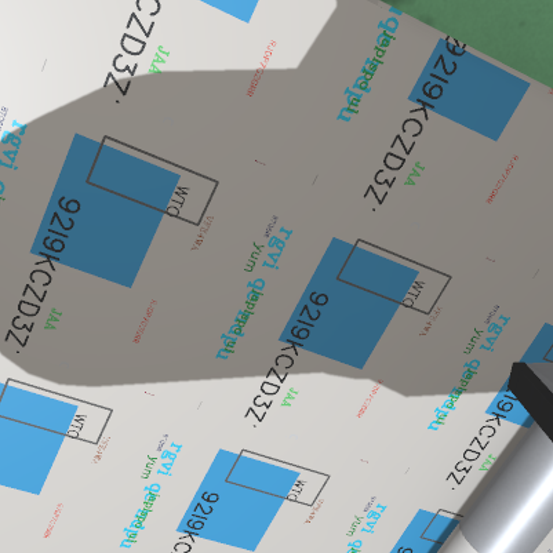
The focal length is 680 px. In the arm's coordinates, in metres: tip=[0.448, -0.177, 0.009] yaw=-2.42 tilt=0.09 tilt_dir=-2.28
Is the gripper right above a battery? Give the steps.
Battery: pixel (506, 519)
Going straight down, the gripper lands at: (159, 298)
Error right in the image ≈ 0.071 m
Error up in the image ≈ -0.048 m
Image right, in the arm's axes = (cos(yaw), sin(yaw)) = (cos(-2.42), sin(-2.42)) = (-0.751, -0.661)
Image up, in the arm's axes = (-sin(yaw), cos(yaw)) = (0.661, -0.751)
Move = error right · image right + error up · image up = 0.071 · (-0.751, -0.661) + (-0.048) · (0.661, -0.751) = (-0.085, -0.011) m
Target = tip + move = (0.448, -0.177) + (-0.085, -0.011) = (0.363, -0.188) m
Length of the move = √((-0.085)² + (-0.011)²) = 0.086 m
Lined up (within 0.02 m)? 0.086 ≥ 0.02, so no
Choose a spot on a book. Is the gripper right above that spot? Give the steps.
Book: pixel (232, 287)
Going straight down, the gripper lands at: (159, 298)
Error right in the image ≈ 0.013 m
Error up in the image ≈ 0.002 m
Image right, in the arm's axes = (cos(yaw), sin(yaw)) = (cos(-2.42), sin(-2.42)) = (-0.751, -0.661)
Image up, in the arm's axes = (-sin(yaw), cos(yaw)) = (0.661, -0.751)
Move = error right · image right + error up · image up = 0.013 · (-0.751, -0.661) + 0.002 · (0.661, -0.751) = (-0.008, -0.010) m
Target = tip + move = (0.448, -0.177) + (-0.008, -0.010) = (0.440, -0.187) m
Length of the move = √((-0.008)² + (-0.010)²) = 0.013 m
Lined up (within 0.02 m)? 0.013 < 0.02, so yes
